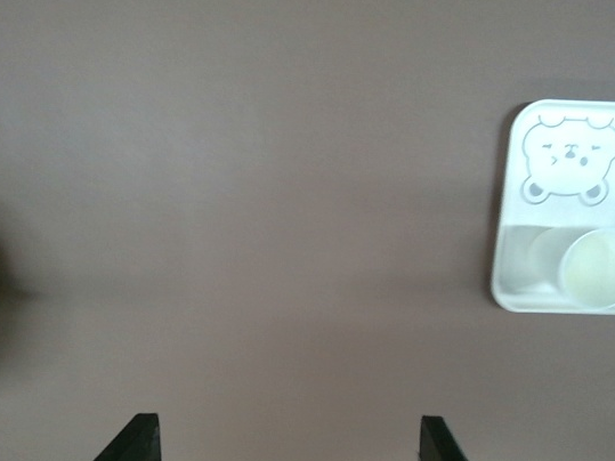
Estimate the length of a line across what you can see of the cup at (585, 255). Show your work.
Real span ≈ 7.4 cm
Edge pixels: (584, 307), (586, 228)
Apparent span = √((586 - 584)² + (307 - 228)²) = 79 px
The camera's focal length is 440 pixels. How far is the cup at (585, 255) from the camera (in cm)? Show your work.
Distance from the camera = focal length × real span / apparent span = 440 × 7.4 / 79 = 41.2 cm
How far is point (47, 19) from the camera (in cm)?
42.7
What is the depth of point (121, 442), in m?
0.130
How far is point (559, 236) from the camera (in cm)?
43.6
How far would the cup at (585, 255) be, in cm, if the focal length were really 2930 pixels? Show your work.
Distance from the camera = focal length × real span / apparent span = 2930 × 7.4 / 79 = 274.5 cm
